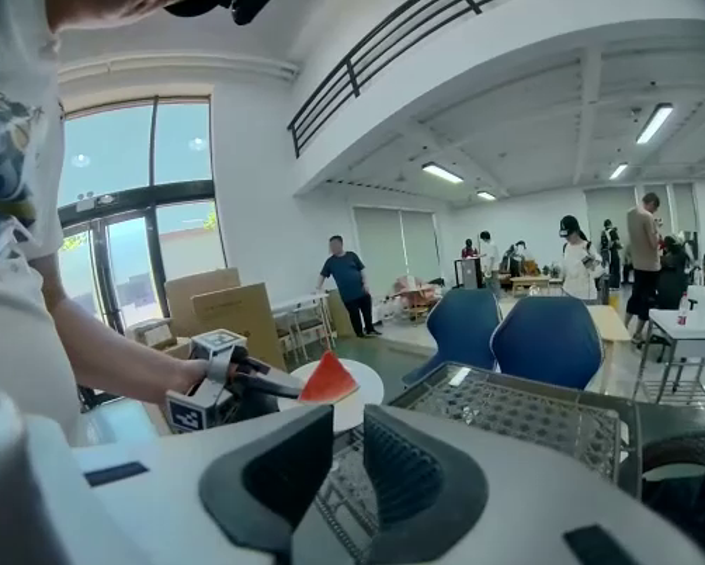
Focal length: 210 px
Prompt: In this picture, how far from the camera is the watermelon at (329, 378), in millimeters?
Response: 263mm

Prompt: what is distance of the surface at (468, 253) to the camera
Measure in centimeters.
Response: 516.5cm

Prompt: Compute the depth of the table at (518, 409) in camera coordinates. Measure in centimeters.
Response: 39.0cm

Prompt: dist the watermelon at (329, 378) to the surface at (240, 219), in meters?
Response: 3.198m

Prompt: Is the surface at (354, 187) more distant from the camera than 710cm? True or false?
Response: false

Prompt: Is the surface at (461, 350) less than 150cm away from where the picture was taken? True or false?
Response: true

